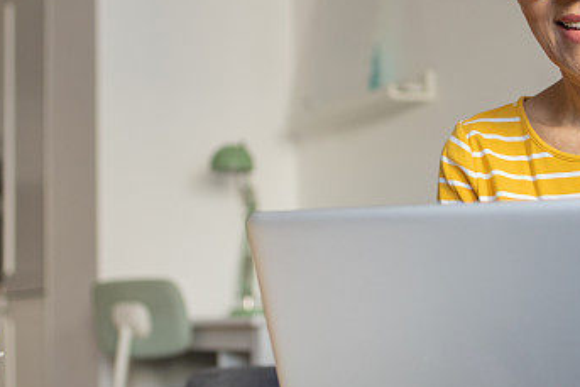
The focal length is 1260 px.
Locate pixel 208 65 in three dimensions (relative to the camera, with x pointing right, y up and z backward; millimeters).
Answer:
(-246, 389, -3810)

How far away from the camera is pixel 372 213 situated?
3.10 ft

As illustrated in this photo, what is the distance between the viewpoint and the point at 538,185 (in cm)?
139

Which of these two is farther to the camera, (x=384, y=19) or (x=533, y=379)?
(x=384, y=19)

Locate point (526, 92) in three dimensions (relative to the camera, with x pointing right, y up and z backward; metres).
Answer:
(0.53, 0.23, -2.82)

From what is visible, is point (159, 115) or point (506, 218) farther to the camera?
point (159, 115)

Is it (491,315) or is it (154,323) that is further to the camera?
(154,323)

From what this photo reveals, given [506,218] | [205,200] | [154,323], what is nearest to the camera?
[506,218]

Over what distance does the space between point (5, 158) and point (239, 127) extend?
1151 millimetres

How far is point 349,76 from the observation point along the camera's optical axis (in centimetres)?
356

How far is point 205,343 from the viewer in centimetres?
320

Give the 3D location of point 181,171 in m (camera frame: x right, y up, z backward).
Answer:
(-0.32, 0.07, -3.74)

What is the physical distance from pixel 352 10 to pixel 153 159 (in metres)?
0.73

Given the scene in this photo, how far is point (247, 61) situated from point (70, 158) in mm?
620

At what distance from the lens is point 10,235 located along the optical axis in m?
4.52

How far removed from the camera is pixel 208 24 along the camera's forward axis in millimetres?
3826

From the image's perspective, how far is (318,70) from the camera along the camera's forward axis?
3.73 meters

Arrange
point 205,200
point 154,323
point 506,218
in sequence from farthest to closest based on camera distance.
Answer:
point 205,200 > point 154,323 > point 506,218

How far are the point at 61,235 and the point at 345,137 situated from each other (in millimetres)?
975

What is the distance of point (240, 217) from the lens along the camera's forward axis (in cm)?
379

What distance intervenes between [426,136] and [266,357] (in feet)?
2.32

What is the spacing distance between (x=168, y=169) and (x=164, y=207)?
0.11 m

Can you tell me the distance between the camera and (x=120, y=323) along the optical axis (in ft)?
10.6
